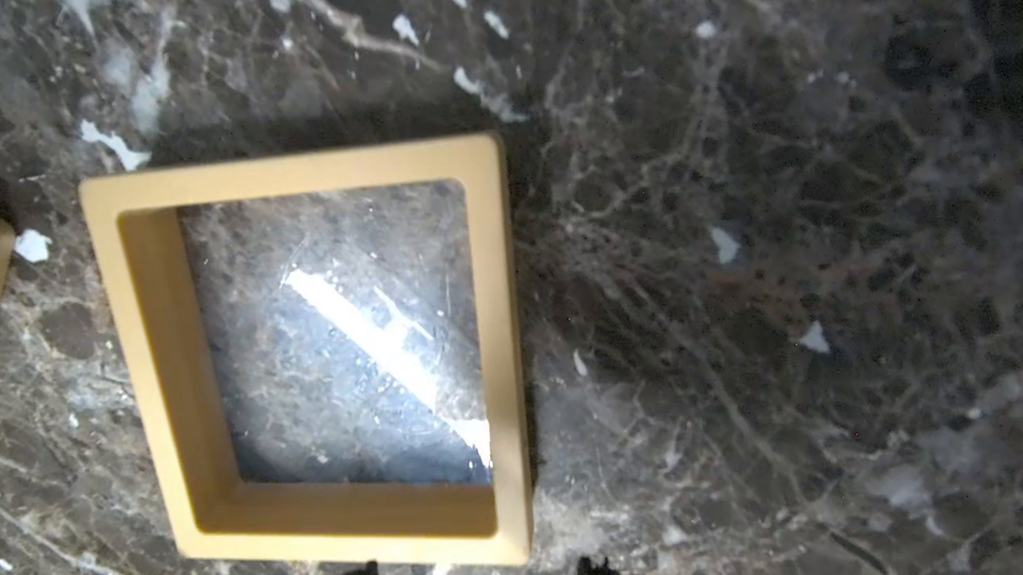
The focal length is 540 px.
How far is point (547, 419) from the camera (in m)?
0.132
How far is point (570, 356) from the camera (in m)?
0.127
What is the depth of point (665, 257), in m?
0.118
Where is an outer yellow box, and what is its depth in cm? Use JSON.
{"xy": [230, 517], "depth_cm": 13.7}
